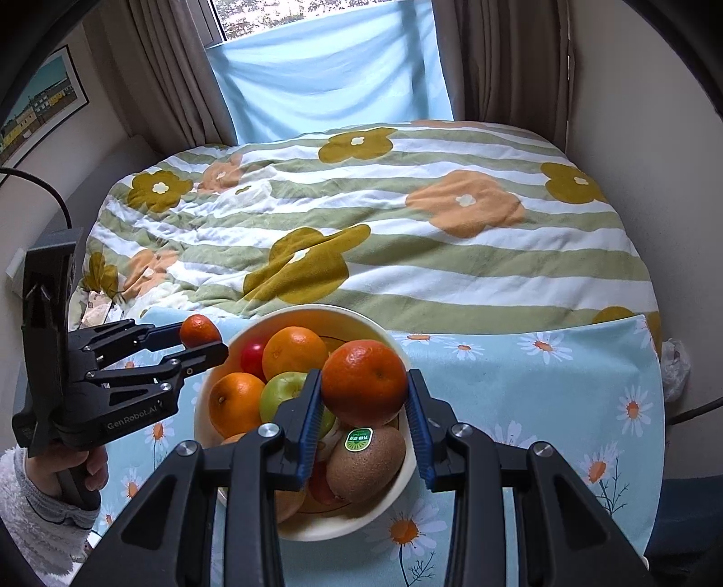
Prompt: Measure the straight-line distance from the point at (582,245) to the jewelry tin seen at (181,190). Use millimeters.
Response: jewelry tin not found

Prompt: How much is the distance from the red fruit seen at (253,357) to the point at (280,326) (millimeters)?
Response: 40

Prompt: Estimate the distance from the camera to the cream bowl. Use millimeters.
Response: 156

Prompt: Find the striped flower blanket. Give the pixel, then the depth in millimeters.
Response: (362,226), 590 mm

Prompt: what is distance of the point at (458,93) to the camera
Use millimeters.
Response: 884

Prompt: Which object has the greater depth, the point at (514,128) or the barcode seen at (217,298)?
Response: not in frame

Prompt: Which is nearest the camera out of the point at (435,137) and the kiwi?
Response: kiwi

